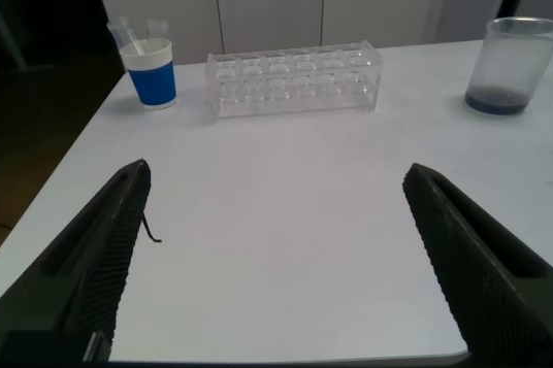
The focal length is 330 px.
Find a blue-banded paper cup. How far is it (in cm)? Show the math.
Pixel: (150, 66)
Endpoints: (144, 39), (152, 108)
Size in pixels = √((152 − 144)² + (108 − 39)²) = 69 px
True size ≈ 10.9 cm
Distance = focal length × true size ÷ size in pixels = 330 × 10.9 ÷ 69 = 52.1 cm
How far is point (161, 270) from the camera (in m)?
0.301
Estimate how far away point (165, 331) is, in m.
0.258
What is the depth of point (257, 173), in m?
0.392
